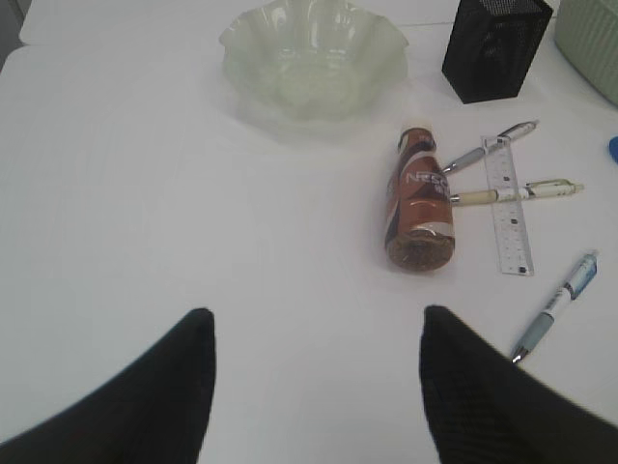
When the wrist drifts right in the image from above the blue pen at (584, 273), is it going toward or away from the brown Nescafe coffee bottle at (419, 222)?
Away from.
If a divider were set up midway between the blue pen at (584, 273) and the brown Nescafe coffee bottle at (419, 222), which compartment would the brown Nescafe coffee bottle at (419, 222) end up in, from the camera's view: left or right?
Left.
